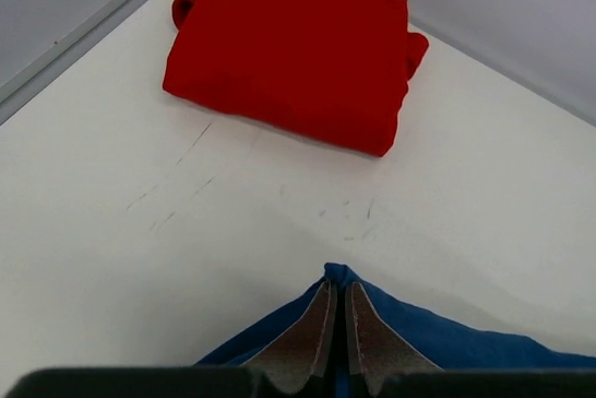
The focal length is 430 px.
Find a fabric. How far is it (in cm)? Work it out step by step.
Position in the image: (298, 53)
Edges: (173, 16), (406, 81)
Apparent size = √((406 - 173)² + (81 - 16)²) = 242 px
Actual size ≈ 20.1 cm
Distance from the camera = focal length · actual size / apparent size = 430 · 20.1 / 242 = 35.7 cm
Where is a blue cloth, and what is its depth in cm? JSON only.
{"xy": [451, 344], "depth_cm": 25.6}
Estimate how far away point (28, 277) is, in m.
0.266
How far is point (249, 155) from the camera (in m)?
0.336
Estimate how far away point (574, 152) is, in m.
0.422
